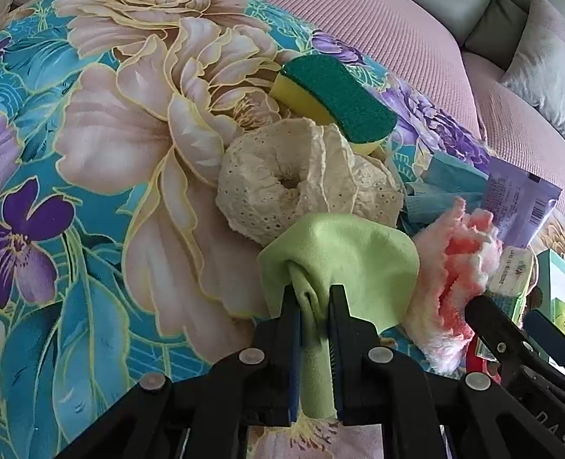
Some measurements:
1. Find the real distance, not the image one, between the spot at (404,134) and the spot at (429,203). I need it in m. Roughly is fine. Digits only.
0.10
2. How much farther off is the spot at (429,203) than the spot at (341,186)? I need it in m. Roughly is fine. Digits only.
0.04
3. What's the distance to the spot at (263,168) from the camera position? I need it in m. Roughly is fine. Digits only.
0.18
4. What's the distance to the green cloth @ (347,251) from the camera position? I need it in m. Roughly is fine. Digits only.
0.13
5. Along the viewing direction, how far away is the spot at (520,221)? I need it in m. Roughly is fine. Digits only.
0.17
6. What's the camera depth reading for the spot at (404,134)? I need it in m. Roughly is fine. Digits only.
0.29
